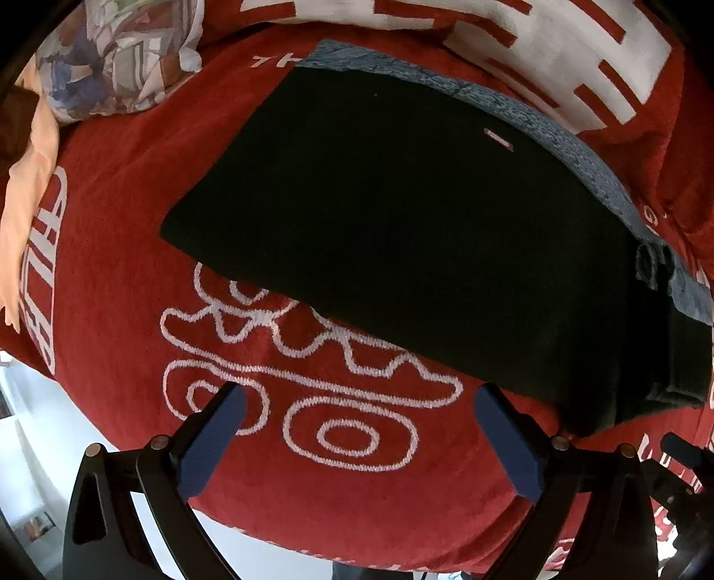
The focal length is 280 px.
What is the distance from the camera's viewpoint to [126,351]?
0.140 meters

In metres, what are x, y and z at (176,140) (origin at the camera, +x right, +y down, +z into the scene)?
(-0.138, -0.123, 0.147)

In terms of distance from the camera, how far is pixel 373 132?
0.435 feet

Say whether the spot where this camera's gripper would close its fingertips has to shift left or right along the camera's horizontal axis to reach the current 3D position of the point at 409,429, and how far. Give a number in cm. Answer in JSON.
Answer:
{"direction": "right", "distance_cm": 2.9}

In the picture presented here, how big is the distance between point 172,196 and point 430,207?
163 mm

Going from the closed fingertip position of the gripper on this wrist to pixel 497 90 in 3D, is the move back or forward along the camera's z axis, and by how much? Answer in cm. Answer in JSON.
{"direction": "forward", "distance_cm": 3.7}

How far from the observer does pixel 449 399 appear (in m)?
0.148

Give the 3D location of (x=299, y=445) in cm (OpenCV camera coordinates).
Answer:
(-3.5, 8.3, 14.3)

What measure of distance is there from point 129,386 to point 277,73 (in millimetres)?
265

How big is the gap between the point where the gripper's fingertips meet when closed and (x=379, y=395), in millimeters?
25

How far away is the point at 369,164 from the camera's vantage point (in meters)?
0.133

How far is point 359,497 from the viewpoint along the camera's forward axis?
0.146 metres

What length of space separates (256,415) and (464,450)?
130mm

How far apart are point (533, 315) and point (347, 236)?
4.51 inches

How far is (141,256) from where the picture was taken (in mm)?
141

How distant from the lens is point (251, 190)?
13.3 centimetres

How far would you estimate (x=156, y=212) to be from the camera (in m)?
0.142

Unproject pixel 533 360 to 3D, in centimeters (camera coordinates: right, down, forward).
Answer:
(10.4, 3.4, 13.9)

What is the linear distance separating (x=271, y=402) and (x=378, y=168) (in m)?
0.140

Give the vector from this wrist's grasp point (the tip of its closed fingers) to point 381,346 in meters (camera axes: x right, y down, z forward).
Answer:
(0.012, -0.012, 0.015)

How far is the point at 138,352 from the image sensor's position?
140mm

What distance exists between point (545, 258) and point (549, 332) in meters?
0.045
